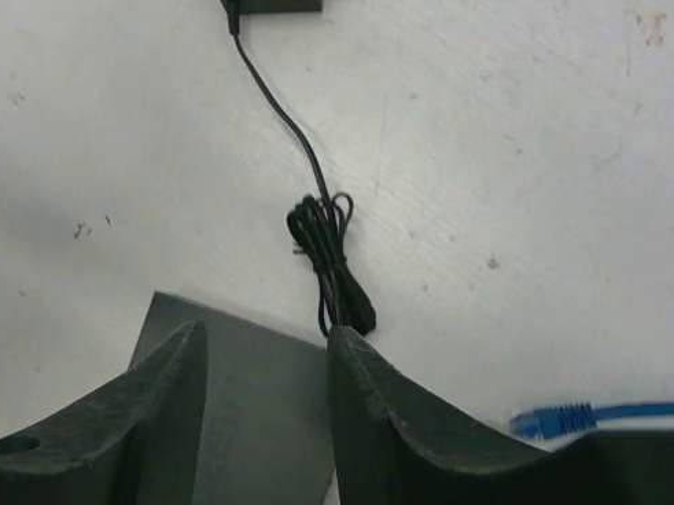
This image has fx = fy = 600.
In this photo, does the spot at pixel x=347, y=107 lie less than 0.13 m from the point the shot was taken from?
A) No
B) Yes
A
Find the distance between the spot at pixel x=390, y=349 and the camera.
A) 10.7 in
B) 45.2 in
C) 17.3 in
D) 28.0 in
A
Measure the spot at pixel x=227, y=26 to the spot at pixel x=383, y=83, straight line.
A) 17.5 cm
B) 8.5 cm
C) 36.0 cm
B
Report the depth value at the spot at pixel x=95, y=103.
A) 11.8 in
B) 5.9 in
A
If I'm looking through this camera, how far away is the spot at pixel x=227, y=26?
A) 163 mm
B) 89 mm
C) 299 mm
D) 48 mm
C
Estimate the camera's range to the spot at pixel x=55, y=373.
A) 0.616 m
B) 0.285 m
B
